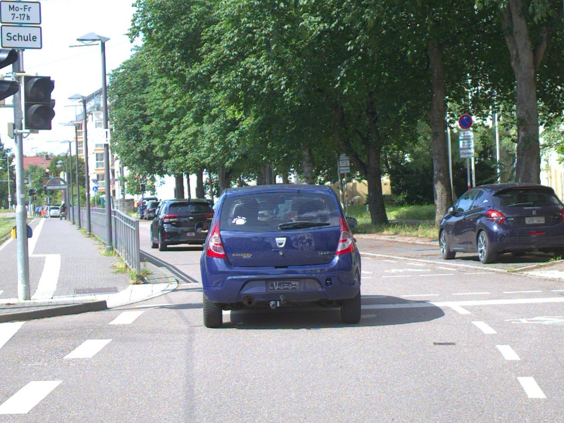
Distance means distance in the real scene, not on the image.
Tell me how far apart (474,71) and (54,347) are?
30890 millimetres

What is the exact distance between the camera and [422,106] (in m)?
40.8

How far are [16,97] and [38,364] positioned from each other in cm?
496

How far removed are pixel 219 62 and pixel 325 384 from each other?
3298 centimetres

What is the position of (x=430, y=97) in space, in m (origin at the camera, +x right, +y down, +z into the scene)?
(4.51, -3.43, 40.68)

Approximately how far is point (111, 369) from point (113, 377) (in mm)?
535

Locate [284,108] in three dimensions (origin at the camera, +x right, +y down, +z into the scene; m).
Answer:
(0.08, -3.83, 50.10)

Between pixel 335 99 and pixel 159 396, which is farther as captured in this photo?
pixel 335 99

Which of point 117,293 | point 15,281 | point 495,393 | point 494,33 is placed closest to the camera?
point 495,393

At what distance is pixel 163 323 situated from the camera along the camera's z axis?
1498 cm

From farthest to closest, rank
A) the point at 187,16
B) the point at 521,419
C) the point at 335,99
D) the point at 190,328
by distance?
the point at 335,99, the point at 187,16, the point at 190,328, the point at 521,419

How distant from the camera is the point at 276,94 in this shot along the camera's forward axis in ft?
144

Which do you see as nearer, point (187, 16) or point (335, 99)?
point (187, 16)

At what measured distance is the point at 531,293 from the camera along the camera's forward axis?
17790 millimetres

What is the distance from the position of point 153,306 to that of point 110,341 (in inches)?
158

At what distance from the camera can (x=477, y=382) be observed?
410 inches

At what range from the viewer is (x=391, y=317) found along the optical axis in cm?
1518

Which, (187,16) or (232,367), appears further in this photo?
(187,16)

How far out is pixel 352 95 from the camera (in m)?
47.7

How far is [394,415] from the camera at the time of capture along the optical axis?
894 cm

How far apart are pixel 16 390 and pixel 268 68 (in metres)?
33.3

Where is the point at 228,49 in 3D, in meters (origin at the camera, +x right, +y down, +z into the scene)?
(-1.69, -5.12, 42.75)

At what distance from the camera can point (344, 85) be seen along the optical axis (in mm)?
44808
